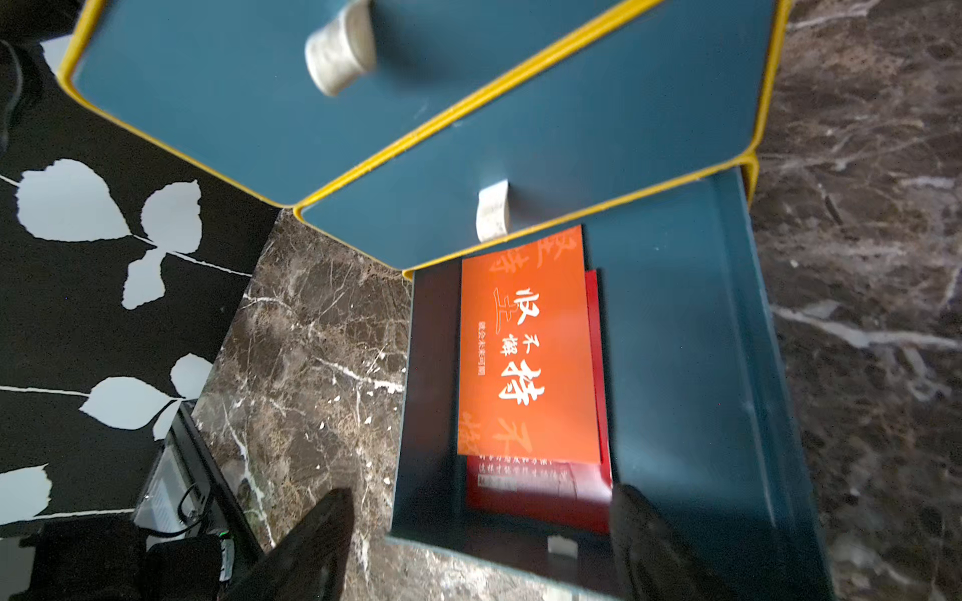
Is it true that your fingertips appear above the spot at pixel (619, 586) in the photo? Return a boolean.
True.

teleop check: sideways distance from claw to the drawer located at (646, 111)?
Taken left-right from the claw, the drawer located at (646, 111) is located 0.056 m to the right.

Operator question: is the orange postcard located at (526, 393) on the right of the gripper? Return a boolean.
True

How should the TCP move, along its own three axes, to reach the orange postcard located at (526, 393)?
In the end effector's own frame, reaching the orange postcard located at (526, 393) takes a move of 0.033 m to the right, 0.061 m down and 0.117 m forward.

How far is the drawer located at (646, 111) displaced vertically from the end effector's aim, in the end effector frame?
In the eye-in-hand camera, the up/down gap between the gripper's aim and the drawer located at (646, 111) is 0.093 m up.

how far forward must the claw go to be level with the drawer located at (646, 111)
Depth-wise, along the approach, the drawer located at (646, 111) lies in front of the fingers by 0.065 m.

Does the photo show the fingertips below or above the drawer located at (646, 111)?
In the photo, the fingertips are below the drawer located at (646, 111).

